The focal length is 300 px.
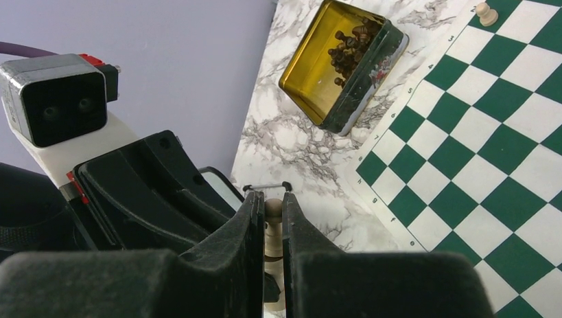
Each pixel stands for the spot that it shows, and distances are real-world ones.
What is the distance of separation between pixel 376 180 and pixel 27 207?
1.166ft

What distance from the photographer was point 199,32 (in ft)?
2.355

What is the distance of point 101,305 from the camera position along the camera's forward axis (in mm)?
31

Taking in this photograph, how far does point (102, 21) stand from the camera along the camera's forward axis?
24.14 inches

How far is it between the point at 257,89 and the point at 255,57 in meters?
0.122

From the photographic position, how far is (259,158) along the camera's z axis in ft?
2.160

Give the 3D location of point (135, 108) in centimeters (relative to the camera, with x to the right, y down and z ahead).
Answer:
(-32.3, -11.3, 66.4)

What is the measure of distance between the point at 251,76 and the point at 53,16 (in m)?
0.427

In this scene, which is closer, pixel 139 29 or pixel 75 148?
pixel 75 148

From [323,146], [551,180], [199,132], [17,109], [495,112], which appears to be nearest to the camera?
[17,109]

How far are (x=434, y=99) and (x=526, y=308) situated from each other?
226 millimetres

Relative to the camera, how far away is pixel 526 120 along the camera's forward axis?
273 millimetres

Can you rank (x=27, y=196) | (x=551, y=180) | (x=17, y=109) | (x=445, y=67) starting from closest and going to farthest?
(x=17, y=109)
(x=27, y=196)
(x=551, y=180)
(x=445, y=67)

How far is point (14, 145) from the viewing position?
22.05 inches

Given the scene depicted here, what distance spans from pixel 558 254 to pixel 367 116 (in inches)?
10.31

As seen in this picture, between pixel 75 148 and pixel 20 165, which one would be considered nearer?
pixel 75 148

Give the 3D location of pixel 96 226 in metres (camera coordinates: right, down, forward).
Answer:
(-0.106, 0.038, 0.170)

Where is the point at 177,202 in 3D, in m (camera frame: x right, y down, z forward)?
(-0.061, 0.026, 0.177)

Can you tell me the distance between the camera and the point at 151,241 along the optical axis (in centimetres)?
17.3

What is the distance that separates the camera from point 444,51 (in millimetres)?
356

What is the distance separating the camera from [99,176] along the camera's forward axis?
0.158m

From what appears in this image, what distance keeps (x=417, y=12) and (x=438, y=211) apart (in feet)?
0.896

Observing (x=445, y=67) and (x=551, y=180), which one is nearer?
(x=551, y=180)
